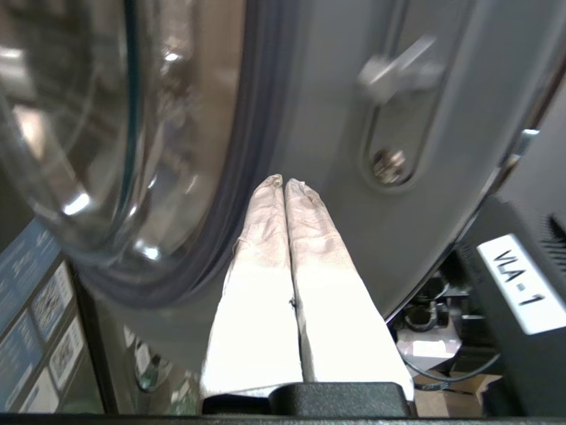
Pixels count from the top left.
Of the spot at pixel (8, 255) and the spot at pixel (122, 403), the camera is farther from the spot at pixel (122, 403).
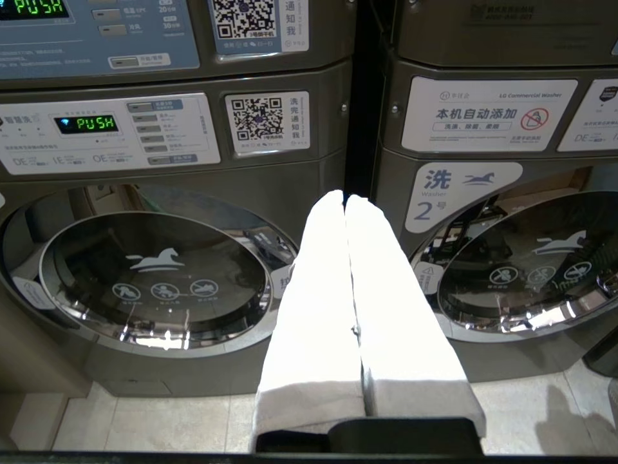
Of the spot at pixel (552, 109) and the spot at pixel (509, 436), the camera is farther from the spot at pixel (509, 436).
